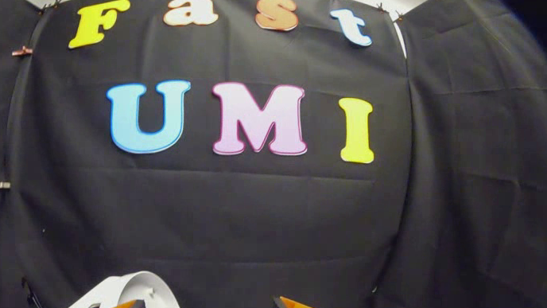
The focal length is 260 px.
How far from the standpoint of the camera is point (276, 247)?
934 mm

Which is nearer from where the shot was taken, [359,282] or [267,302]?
[267,302]

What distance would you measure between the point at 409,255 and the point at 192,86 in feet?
4.13

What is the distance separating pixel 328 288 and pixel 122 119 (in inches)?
46.41

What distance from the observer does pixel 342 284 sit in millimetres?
1008

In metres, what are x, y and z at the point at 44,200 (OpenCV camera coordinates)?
(-0.918, 0.177, 0.744)

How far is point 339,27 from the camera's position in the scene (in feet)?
3.72

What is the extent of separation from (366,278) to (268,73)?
112.4 cm

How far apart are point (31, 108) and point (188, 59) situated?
759mm

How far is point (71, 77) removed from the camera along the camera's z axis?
0.84 metres

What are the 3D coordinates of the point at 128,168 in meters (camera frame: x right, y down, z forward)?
(-0.526, 0.046, 0.847)

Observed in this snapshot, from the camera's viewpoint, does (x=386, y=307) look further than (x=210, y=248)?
Yes

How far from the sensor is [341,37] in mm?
1127

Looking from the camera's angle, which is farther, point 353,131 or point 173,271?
point 353,131

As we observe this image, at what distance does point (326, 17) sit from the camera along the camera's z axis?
1126mm

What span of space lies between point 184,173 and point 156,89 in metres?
0.40

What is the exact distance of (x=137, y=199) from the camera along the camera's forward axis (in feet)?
2.76

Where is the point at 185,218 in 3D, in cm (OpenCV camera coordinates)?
(-31.3, 26.4, 87.2)

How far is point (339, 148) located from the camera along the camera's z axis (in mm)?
1049

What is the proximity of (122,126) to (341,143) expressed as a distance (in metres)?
0.86

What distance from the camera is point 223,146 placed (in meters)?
0.94
